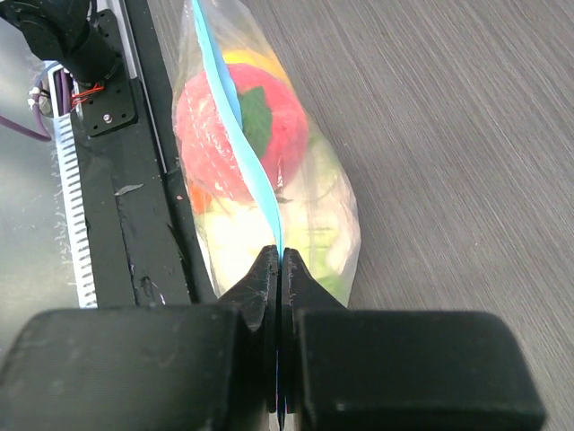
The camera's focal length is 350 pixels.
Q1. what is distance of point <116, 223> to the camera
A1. about 40.8 cm

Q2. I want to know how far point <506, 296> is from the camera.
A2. about 32.5 cm

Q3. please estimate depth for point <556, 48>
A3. about 38.5 cm

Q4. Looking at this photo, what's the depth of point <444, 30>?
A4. about 41.4 cm

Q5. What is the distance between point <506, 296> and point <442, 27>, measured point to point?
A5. about 31.4 cm

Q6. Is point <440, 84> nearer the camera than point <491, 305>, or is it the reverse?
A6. point <491, 305>

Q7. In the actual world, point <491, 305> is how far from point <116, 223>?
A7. about 40.6 cm

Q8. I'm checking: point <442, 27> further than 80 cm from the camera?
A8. no

